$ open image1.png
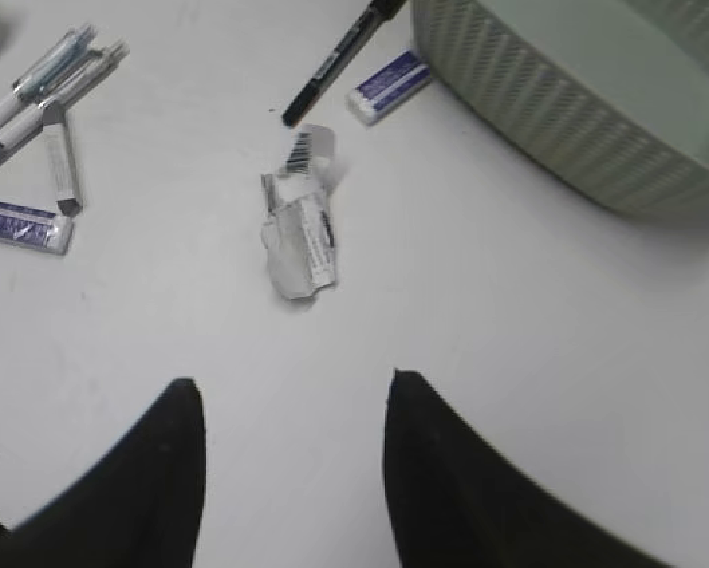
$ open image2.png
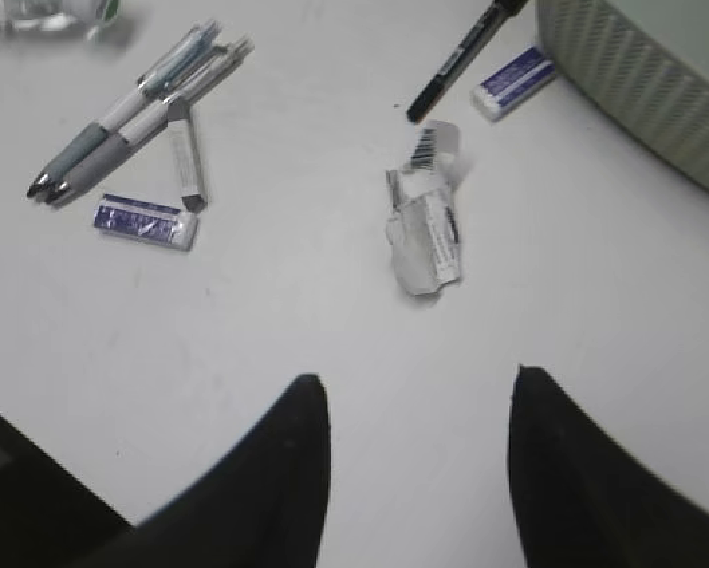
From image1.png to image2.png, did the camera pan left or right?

left

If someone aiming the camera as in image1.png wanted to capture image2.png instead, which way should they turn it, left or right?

left

